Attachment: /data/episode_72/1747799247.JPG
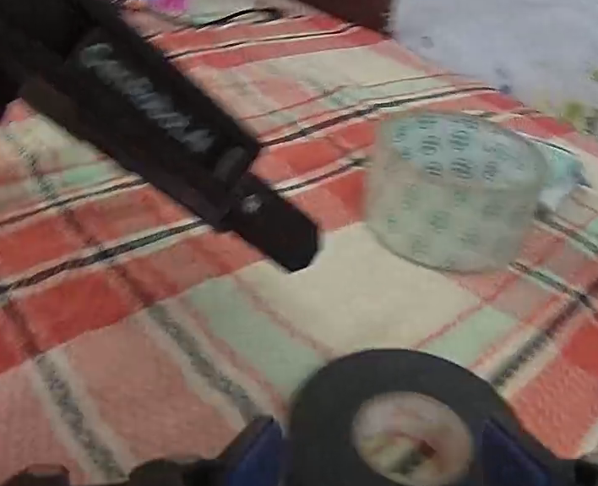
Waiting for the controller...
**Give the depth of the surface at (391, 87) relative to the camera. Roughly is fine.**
Approx. 45 centimetres

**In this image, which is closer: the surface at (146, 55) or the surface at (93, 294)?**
The surface at (146, 55)

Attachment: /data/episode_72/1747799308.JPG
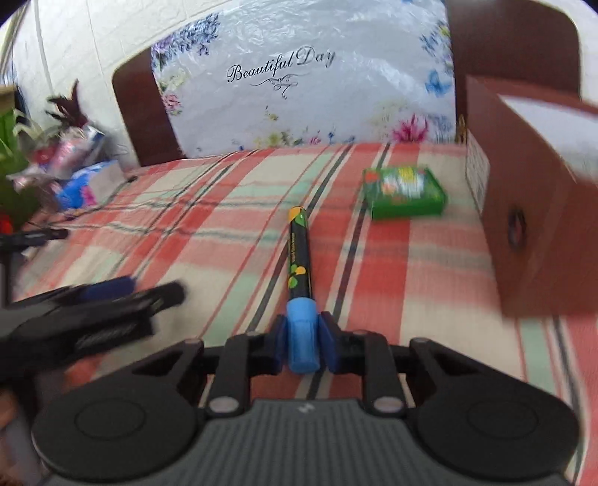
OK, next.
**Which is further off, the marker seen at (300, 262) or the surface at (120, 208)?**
The surface at (120, 208)

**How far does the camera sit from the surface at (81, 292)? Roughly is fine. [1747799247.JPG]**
Approx. 24 centimetres

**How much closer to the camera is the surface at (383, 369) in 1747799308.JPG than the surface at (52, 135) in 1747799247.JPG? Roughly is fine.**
27 centimetres

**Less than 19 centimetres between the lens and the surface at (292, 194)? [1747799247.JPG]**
Nope

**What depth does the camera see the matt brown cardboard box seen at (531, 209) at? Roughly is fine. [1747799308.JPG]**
Approx. 10 centimetres

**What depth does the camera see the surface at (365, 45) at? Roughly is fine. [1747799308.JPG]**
Approx. 27 centimetres

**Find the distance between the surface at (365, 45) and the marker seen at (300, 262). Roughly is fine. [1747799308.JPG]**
Approx. 30 centimetres

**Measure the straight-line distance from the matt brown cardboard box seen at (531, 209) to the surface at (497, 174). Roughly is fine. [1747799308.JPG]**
Approx. 6 centimetres

